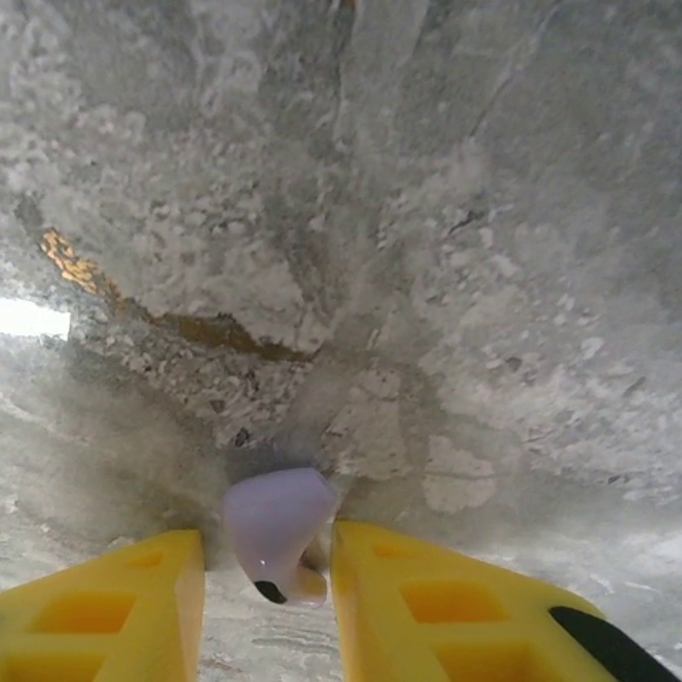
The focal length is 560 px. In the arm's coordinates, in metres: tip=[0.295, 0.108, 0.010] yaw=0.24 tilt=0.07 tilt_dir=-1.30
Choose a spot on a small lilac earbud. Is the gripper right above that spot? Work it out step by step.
Small lilac earbud: pixel (276, 512)
Going straight down, the gripper lands at: (266, 551)
Gap right in the image: about 0.001 m
Gap up in the image: about 0.017 m
Image right, in the arm's axes = (cos(yaw), sin(yaw)) = (cos(0.24), sin(0.24)) = (0.971, 0.238)
Image up, in the arm's axes = (-sin(yaw), cos(yaw)) = (-0.238, 0.971)
Move = gap right * image right + gap up * image up = 0.001 * (0.971, 0.238) + 0.017 * (-0.238, 0.971) = (-0.003, 0.017) m
New position = tip + move = (0.295, 0.108) + (-0.003, 0.017) = (0.292, 0.125) m
Distance to move = sqrt((-0.003)^2 + 0.017^2) = 0.017 m
Lined up (within 0.02 m)? 0.017 < 0.02, so yes
